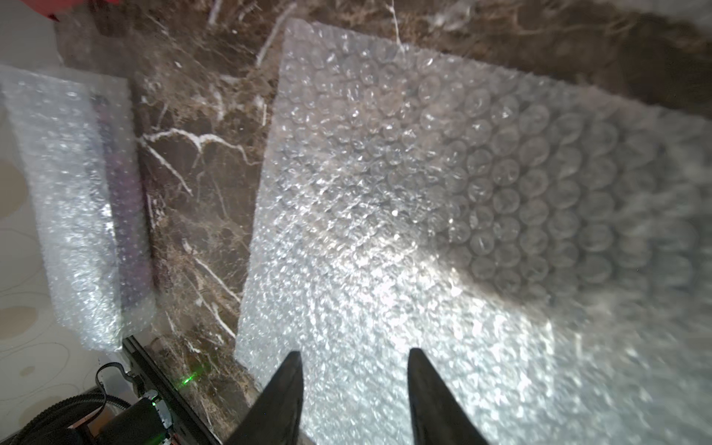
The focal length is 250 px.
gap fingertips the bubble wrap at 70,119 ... 0.28 m
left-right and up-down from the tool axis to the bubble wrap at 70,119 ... left by 0.23 m, then up by 0.07 m
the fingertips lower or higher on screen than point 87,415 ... higher
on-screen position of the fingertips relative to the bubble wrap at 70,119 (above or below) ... below
